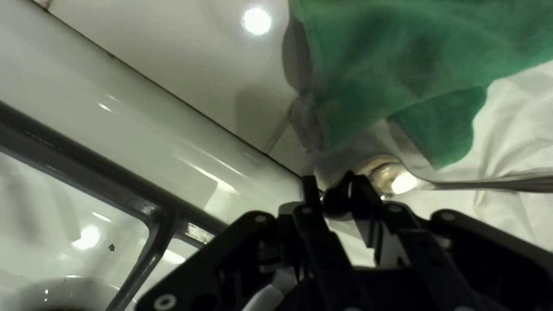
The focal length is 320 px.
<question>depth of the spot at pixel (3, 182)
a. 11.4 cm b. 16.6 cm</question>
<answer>b. 16.6 cm</answer>
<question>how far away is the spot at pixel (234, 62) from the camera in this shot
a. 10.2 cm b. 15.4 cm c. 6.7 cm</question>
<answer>b. 15.4 cm</answer>
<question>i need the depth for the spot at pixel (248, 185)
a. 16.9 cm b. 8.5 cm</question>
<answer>a. 16.9 cm</answer>
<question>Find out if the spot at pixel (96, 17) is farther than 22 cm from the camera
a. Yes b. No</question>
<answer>b. No</answer>
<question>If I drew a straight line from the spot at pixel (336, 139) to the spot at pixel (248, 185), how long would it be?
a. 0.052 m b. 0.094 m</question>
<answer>a. 0.052 m</answer>
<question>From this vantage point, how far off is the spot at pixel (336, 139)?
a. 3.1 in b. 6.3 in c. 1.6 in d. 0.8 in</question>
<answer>b. 6.3 in</answer>
